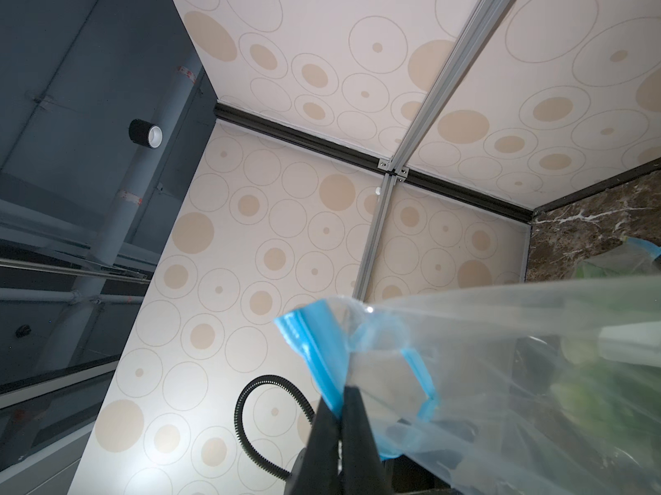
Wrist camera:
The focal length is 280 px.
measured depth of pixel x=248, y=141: 800 mm
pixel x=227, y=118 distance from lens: 785 mm
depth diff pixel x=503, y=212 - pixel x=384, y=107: 191 mm
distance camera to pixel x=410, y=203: 810 mm
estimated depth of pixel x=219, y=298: 724 mm
